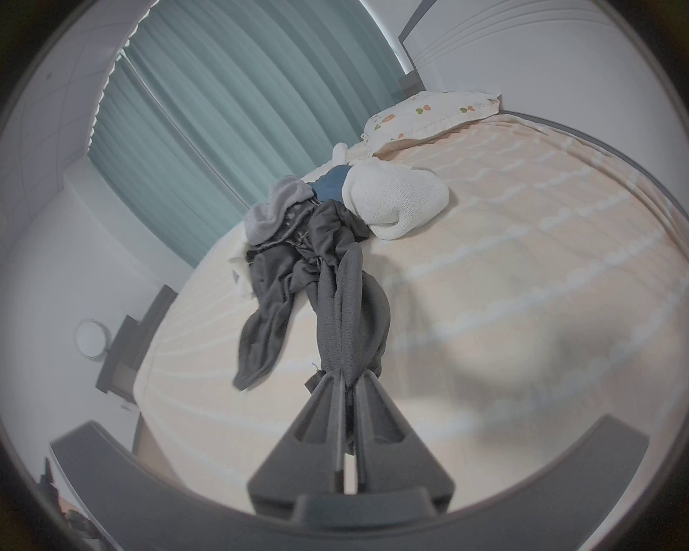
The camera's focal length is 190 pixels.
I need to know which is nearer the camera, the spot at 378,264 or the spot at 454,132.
the spot at 378,264
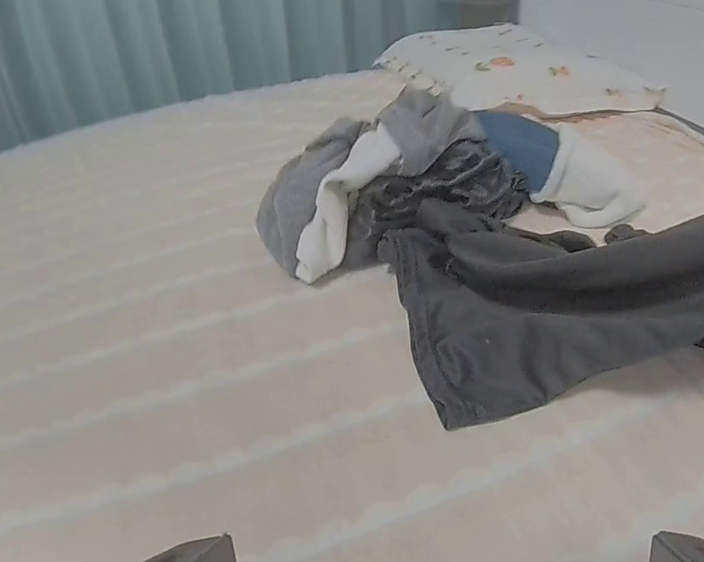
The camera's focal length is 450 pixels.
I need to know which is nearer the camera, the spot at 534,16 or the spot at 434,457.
the spot at 434,457
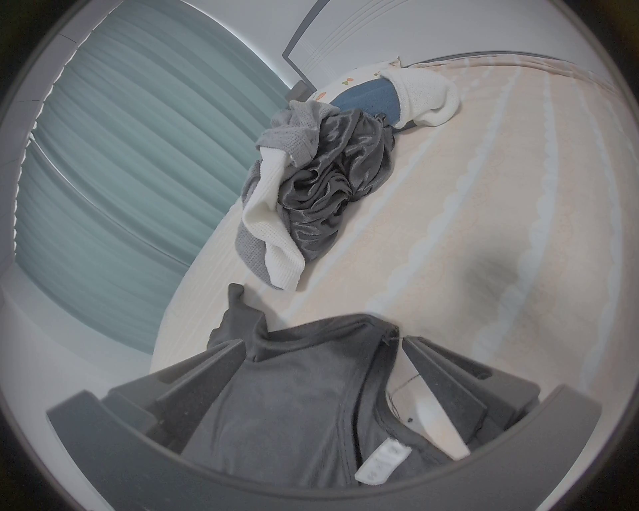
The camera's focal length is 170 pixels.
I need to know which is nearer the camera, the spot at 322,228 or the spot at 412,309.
the spot at 412,309
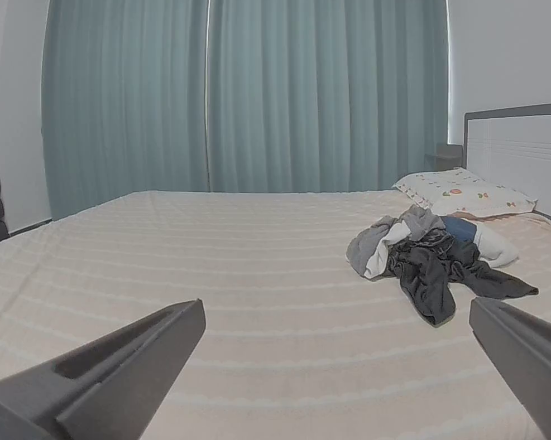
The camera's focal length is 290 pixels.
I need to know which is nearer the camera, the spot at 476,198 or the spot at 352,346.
the spot at 352,346
